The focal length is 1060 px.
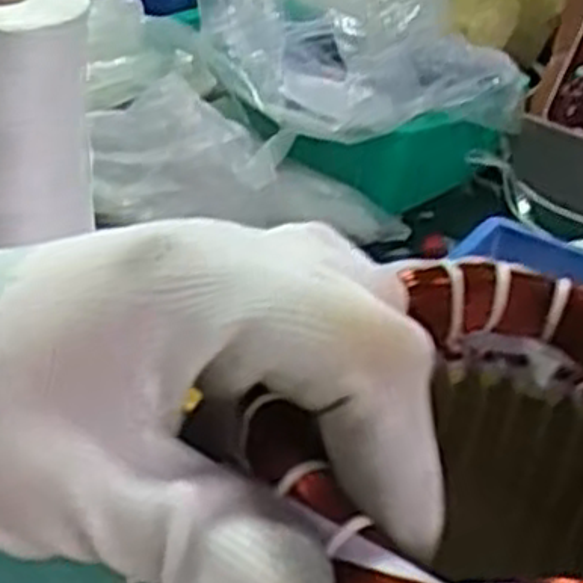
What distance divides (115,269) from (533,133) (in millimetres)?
609

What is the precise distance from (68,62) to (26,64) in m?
0.020

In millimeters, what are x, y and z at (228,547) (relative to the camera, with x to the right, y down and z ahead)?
(-12, 47, 196)

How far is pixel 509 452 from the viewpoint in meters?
0.306

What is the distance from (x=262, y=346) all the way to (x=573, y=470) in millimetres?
132

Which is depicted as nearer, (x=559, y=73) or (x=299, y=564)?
(x=299, y=564)

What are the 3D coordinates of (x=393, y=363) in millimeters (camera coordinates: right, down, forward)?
(19, 13, 198)

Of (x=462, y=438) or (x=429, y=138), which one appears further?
(x=429, y=138)

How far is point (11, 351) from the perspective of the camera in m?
0.207

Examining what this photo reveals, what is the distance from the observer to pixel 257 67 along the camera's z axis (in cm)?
67.5

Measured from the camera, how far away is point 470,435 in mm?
306

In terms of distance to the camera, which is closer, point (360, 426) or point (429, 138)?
point (360, 426)

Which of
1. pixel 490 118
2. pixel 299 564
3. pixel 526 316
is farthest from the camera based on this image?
pixel 490 118

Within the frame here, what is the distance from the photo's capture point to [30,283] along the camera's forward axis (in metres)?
0.216

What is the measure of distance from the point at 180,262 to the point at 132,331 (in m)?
0.017

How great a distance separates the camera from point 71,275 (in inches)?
8.42

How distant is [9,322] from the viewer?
210 millimetres

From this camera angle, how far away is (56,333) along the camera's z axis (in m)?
0.208

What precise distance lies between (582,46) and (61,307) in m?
0.640

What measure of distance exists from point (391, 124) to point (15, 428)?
18.72 inches

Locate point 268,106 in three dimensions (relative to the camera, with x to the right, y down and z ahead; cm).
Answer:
(-1.4, -10.8, 61.5)

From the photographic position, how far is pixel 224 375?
0.207m

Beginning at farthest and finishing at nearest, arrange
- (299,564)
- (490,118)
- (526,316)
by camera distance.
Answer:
(490,118) → (526,316) → (299,564)
